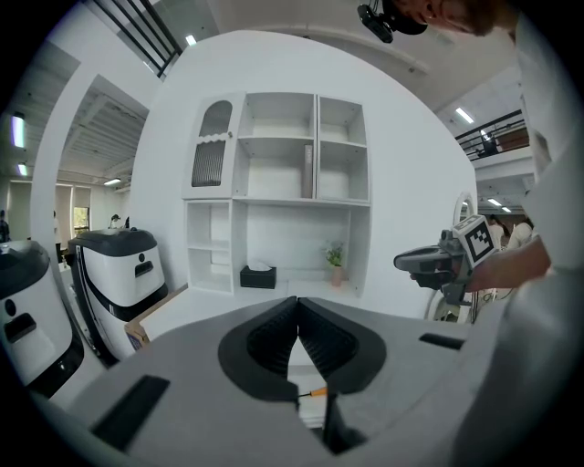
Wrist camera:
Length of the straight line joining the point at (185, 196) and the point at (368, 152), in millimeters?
982

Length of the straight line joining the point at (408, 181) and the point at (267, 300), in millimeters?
1315

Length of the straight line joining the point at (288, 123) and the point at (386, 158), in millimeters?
766

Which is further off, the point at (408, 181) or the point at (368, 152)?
point at (408, 181)

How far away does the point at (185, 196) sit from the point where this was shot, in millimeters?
600

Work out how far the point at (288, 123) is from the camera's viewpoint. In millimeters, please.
812

